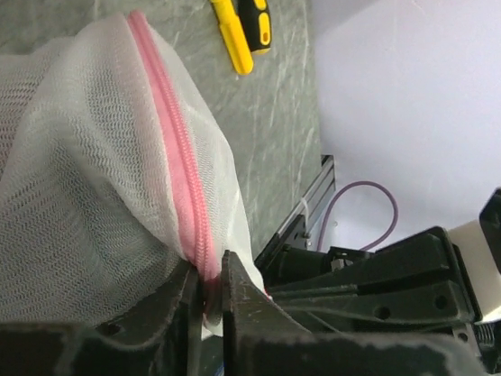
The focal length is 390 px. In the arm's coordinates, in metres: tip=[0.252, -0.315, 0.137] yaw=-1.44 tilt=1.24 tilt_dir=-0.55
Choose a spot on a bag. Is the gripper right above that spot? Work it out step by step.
Bag: pixel (43, 181)
Going straight down, the gripper lands at: (19, 233)
Gap right in the picture ~ -0.054 m, ignoring height (the point only appears right of the landing spot because of the viewpoint)
Gap up in the picture ~ 0.027 m
Picture right, in the arm's axes = (cos(yaw), sin(yaw)) = (cos(-1.44), sin(-1.44)) = (0.130, -0.991)
Picture up, in the arm's axes = (-sin(yaw), cos(yaw)) = (0.991, 0.130)
Move = gap right * picture right + gap up * picture up = -0.054 * (0.130, -0.991) + 0.027 * (0.991, 0.130) = (0.020, 0.057) m
New position = tip + move = (0.252, -0.315) + (0.020, 0.057) = (0.272, -0.258) m
Length of the move = sqrt(0.020**2 + 0.057**2) = 0.060 m
Lined up (within 0.02 m)? 0.060 >= 0.02, so no
